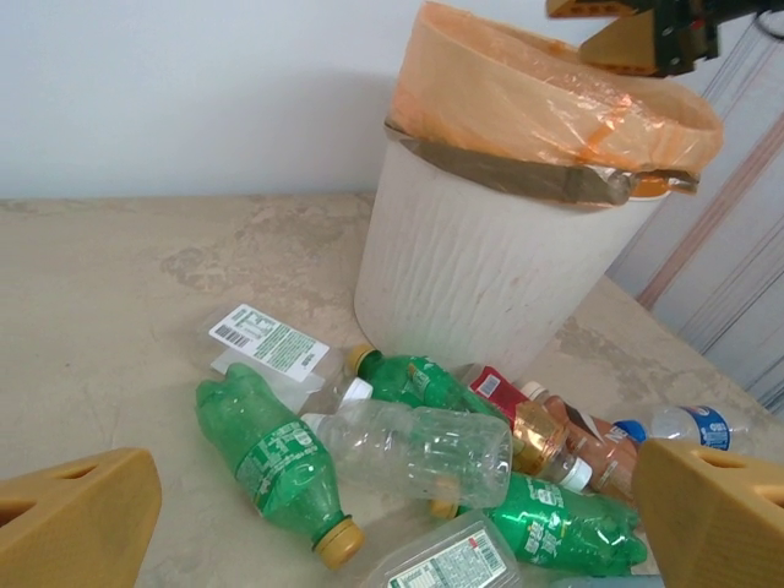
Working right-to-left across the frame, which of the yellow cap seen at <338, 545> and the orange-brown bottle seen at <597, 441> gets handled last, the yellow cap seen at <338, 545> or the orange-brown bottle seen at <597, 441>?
The yellow cap

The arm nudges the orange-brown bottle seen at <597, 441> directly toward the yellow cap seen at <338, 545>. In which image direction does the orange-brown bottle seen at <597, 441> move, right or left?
Left

